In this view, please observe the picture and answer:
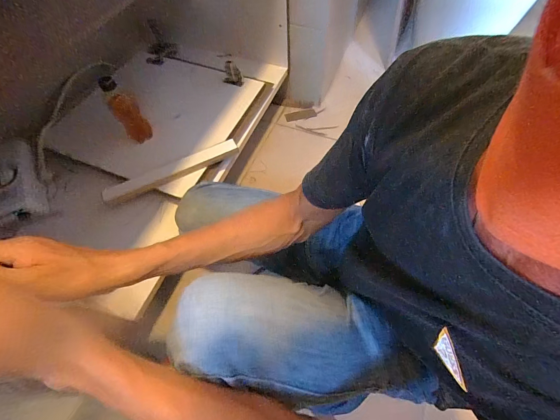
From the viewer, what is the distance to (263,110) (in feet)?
2.743

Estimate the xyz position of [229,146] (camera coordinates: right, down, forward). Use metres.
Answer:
(-0.124, -0.158, 0.685)

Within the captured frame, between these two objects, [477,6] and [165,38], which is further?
[477,6]

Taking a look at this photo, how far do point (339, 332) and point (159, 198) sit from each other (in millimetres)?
525

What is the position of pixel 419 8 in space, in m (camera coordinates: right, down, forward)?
(0.603, -0.869, 1.142)

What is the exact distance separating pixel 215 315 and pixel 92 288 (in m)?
0.117

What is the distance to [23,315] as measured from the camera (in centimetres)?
21.9

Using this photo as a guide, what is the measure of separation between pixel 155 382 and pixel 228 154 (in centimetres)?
52.7

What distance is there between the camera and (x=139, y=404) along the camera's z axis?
0.236 metres

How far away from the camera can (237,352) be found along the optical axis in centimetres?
27.5

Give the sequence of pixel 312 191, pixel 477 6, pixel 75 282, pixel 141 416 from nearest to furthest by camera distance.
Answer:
pixel 141 416 → pixel 75 282 → pixel 312 191 → pixel 477 6

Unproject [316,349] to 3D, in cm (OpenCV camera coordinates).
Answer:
(4.0, 15.2, 31.1)

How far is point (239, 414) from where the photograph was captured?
257 millimetres

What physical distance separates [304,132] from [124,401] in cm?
88.6

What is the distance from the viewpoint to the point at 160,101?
2.593ft

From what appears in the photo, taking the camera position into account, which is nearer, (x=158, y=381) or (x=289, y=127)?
(x=158, y=381)

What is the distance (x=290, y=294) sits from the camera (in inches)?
12.84

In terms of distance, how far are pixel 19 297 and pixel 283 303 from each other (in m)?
0.225

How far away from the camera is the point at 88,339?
0.774 feet

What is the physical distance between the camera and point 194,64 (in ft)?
2.969

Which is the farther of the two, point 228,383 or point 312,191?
point 312,191

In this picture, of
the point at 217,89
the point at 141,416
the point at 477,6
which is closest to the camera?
the point at 141,416

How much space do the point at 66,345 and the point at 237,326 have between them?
5.28 inches
